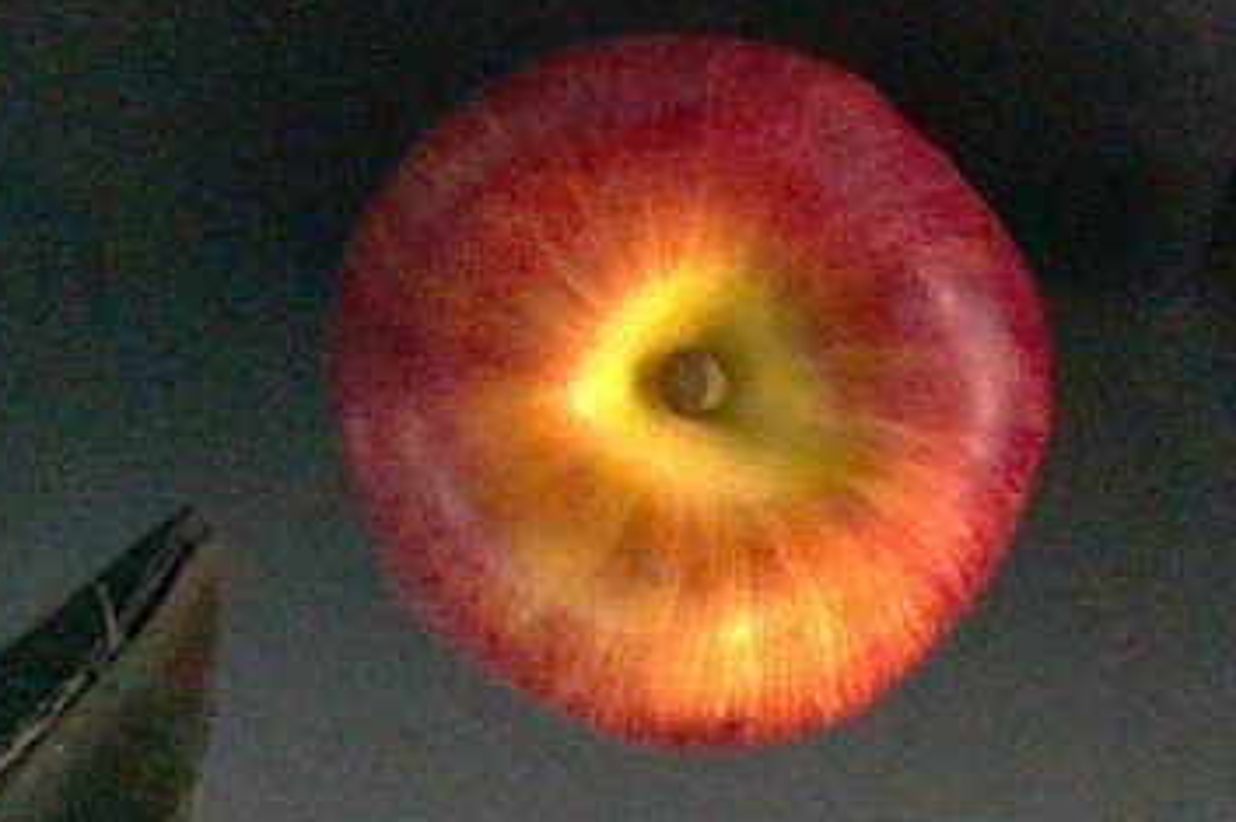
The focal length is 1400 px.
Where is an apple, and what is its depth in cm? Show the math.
Position in the image: (691, 355)
Opposite edges: (422, 140), (944, 633)
Span in the image = √((944 - 422)² + (633 - 140)²) = 718 px
Physical span ≈ 7.4 cm
Distance = focal length · physical span / span in the image = 1400 · 7.4 / 718 = 14.4 cm
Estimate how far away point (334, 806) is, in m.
0.190
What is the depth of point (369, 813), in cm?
19.0
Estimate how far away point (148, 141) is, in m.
0.204
